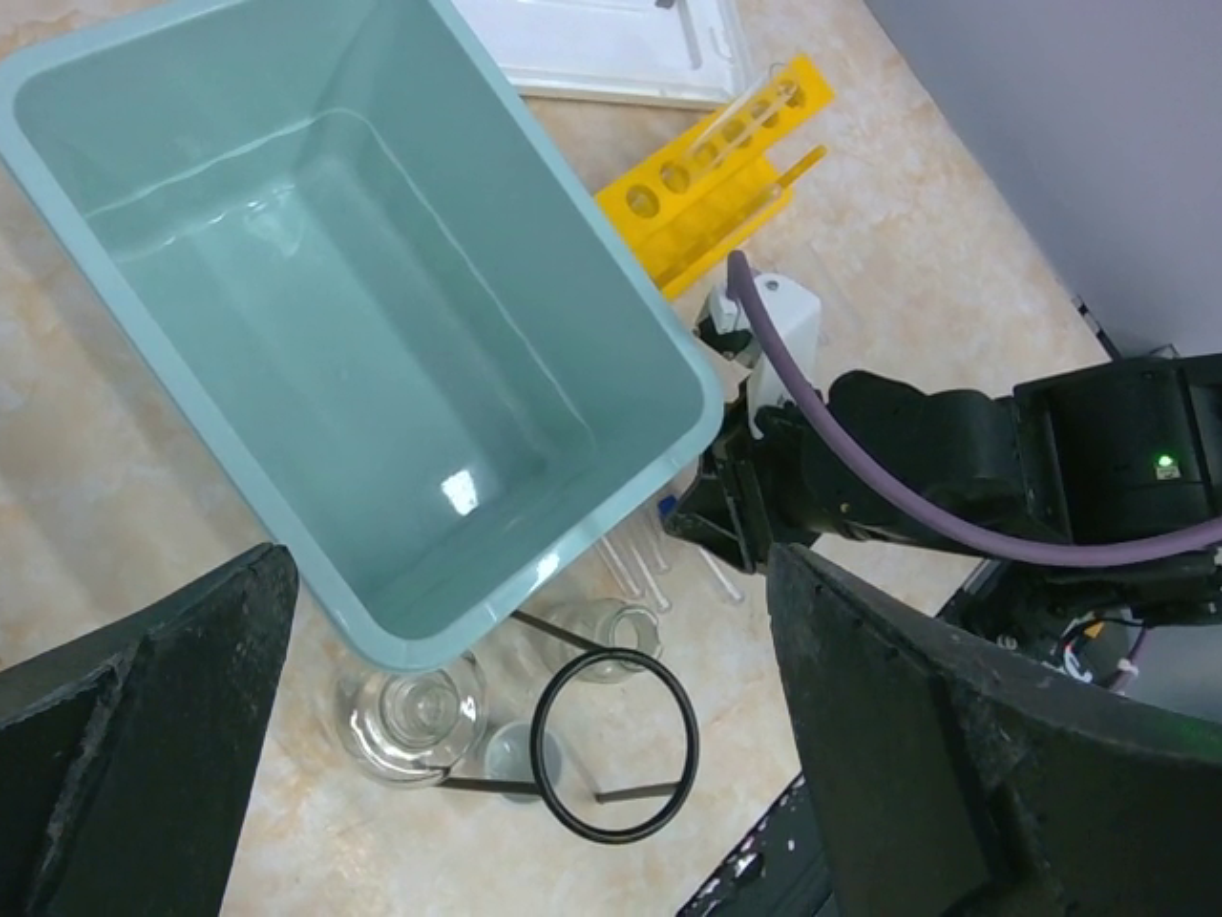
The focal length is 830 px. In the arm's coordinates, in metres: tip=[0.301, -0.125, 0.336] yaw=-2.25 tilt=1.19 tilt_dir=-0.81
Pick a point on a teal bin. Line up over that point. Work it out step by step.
Teal bin: at (291, 172)
Going straight down, the gripper lands at: (382, 644)
Offset right in the picture: about -0.052 m
Offset up in the picture: about 0.283 m
Picture right, in the arm's axes = (cos(yaw), sin(yaw)) = (cos(-2.25), sin(-2.25)) = (-0.628, -0.778)
Picture up, in the arm's axes = (-sin(yaw), cos(yaw)) = (0.778, -0.628)
Move = offset right * picture right + offset up * picture up = -0.052 * (-0.628, -0.778) + 0.283 * (0.778, -0.628) = (0.253, -0.137) m
New position = tip + move = (0.301, -0.125) + (0.253, -0.137) = (0.554, -0.262) m
Length of the move = sqrt(0.253^2 + (-0.137)^2) = 0.288 m
Lined up already (within 0.02 m)? 0.288 >= 0.02, so no
